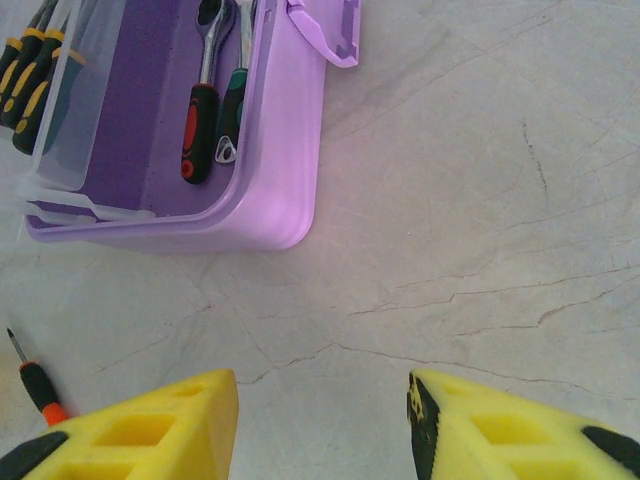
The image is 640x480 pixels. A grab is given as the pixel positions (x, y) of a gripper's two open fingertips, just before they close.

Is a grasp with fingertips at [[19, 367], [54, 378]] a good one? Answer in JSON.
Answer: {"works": false, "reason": "slips"}

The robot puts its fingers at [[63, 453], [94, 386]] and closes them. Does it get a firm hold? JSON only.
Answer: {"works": false, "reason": "misses"}

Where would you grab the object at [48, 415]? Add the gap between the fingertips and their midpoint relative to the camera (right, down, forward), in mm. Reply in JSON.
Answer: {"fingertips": [[34, 411], [60, 370]], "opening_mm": 36, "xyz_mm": [-190, 106, 276]}

